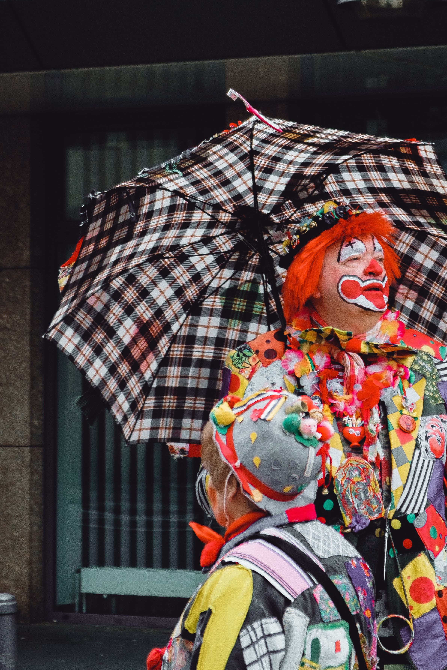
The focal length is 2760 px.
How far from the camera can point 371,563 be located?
7249 mm

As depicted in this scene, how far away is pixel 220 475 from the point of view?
5717mm

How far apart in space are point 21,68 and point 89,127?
331 centimetres

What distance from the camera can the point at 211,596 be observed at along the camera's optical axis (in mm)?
5350

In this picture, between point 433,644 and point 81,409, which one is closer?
point 433,644

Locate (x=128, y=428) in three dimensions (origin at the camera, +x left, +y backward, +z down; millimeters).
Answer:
(306, -8870, 300)

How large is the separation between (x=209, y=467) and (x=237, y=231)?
126 inches

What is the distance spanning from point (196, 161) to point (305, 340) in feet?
3.46

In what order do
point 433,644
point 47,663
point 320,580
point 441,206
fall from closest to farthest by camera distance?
point 320,580, point 433,644, point 441,206, point 47,663

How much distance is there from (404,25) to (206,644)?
971 cm

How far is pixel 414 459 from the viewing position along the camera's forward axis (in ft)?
24.1

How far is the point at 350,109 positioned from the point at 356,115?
2.4 inches

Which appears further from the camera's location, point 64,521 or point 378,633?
point 64,521

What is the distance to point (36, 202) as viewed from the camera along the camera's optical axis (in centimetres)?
1972

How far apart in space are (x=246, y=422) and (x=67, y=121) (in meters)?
14.3

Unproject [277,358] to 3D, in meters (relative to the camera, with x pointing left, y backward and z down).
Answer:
(-0.15, -7.77, 0.07)

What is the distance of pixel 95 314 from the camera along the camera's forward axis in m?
9.03

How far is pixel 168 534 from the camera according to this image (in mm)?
18995

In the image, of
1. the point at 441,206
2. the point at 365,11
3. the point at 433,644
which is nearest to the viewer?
the point at 433,644

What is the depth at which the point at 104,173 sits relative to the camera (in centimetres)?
1962

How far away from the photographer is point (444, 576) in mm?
7374

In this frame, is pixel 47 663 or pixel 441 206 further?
pixel 47 663

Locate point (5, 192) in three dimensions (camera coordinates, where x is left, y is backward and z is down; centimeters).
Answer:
(156, -1969, -102)
